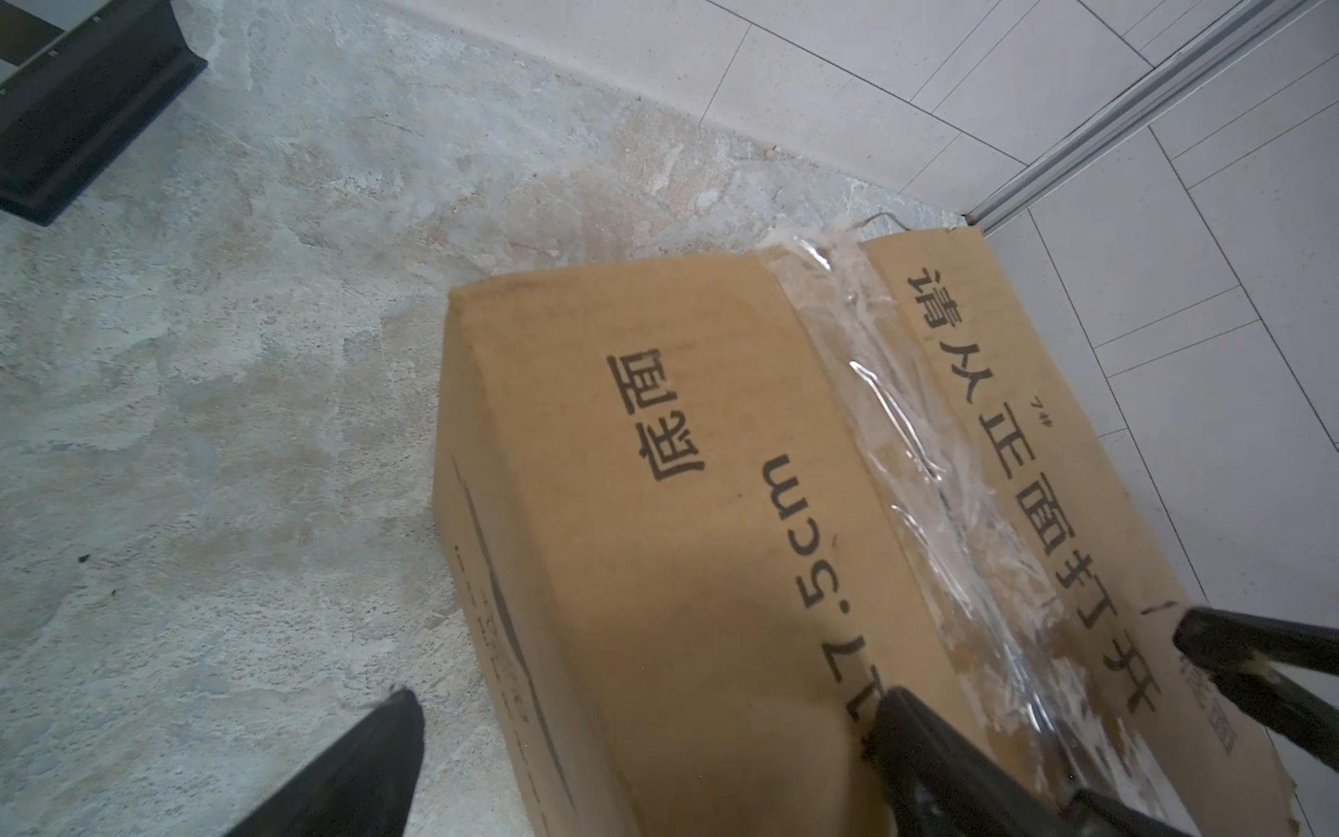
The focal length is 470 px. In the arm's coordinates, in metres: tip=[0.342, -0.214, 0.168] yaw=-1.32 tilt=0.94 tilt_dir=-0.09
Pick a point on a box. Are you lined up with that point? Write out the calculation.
Box: pixel (694, 577)
Where the gripper would land if lowered straight down: (643, 717)
Error right in the picture: about 0.001 m
Error up in the picture: about 0.024 m
Picture right, in the arm's axes = (cos(yaw), sin(yaw)) = (cos(-1.32), sin(-1.32)) = (0.248, -0.969)
Picture up, in the arm's axes = (-sin(yaw), cos(yaw)) = (0.969, 0.248)
Move = error right * picture right + error up * picture up = 0.001 * (0.248, -0.969) + 0.024 * (0.969, 0.248) = (0.024, 0.005) m
Goal = tip + move = (0.342, -0.214) + (0.024, 0.005) = (0.366, -0.209) m
Length of the move = sqrt(0.024^2 + 0.005^2) = 0.025 m
Lined up (within 0.02 m)? 0.025 >= 0.02, so no
